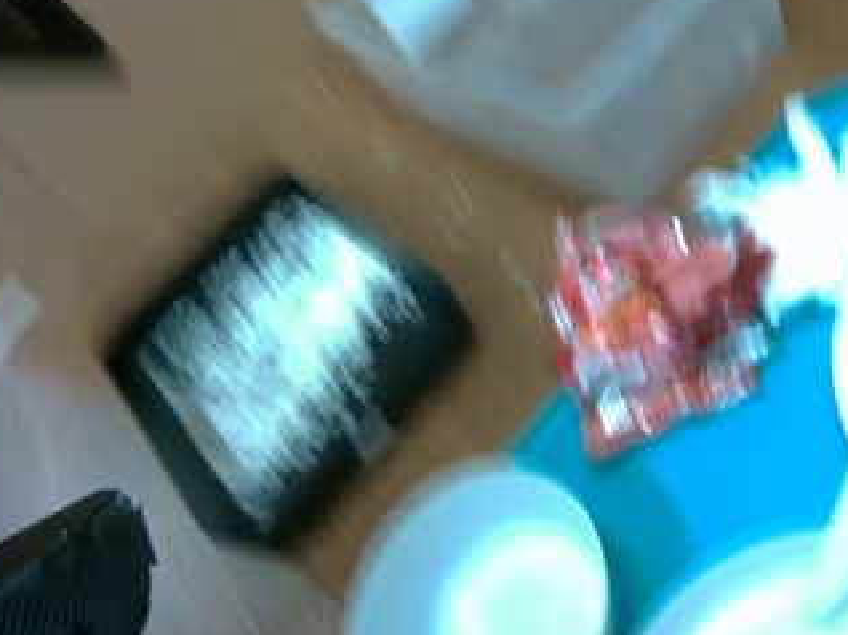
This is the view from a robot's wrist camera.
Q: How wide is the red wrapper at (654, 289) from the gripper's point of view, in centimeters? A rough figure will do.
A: Approximately 10 cm.
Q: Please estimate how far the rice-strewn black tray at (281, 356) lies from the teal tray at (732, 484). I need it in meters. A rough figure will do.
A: Approximately 0.32 m.
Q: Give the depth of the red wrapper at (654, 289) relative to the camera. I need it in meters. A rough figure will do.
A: Approximately 0.43 m.
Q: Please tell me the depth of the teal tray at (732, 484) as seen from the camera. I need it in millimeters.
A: Approximately 382 mm.
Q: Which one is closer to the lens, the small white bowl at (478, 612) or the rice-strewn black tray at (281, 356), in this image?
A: The small white bowl.
